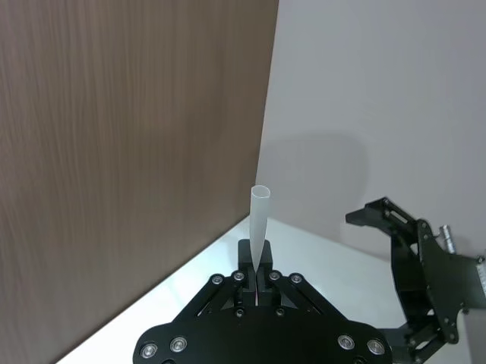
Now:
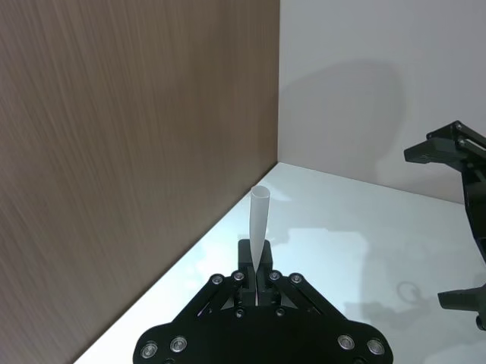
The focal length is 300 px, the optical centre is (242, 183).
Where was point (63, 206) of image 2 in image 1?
[51, 224]
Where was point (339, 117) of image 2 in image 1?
[311, 177]
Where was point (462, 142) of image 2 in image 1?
[387, 213]
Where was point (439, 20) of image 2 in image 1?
[396, 111]
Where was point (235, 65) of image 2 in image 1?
[224, 121]
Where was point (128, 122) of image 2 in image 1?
[124, 157]
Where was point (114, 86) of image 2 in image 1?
[118, 126]
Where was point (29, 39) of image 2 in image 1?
[60, 82]
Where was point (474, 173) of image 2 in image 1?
[398, 239]
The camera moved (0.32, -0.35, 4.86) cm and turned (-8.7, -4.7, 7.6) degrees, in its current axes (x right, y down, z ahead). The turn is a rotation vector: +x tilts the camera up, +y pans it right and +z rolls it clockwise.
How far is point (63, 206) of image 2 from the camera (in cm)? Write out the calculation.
In image 1: (51, 224)
Lens distortion: small
Corrected for the turn = (51, 224) rotated by (8.7, 4.7, -7.6) degrees = (90, 199)
Shift in x = 90 - 63 = 27 px
Pixels from centre = 90 - 242 = -152 px
Depth = (focal length * move right - pixels from centre * move ahead) / shift = (300 * 0.32 - (-152) * 4.86) / 27 = (96 - (-738.72)) / 27 = 834.72 / 27 = 30.9 cm
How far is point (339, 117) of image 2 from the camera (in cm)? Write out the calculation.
In image 1: (311, 177)
Lens distortion: small
Corrected for the turn = (311, 177) rotated by (8.7, 4.7, -7.6) degrees = (334, 119)
Shift in x = 334 - 339 = -5 px, too small to triangulate
Depth by eye: about 65.2 cm
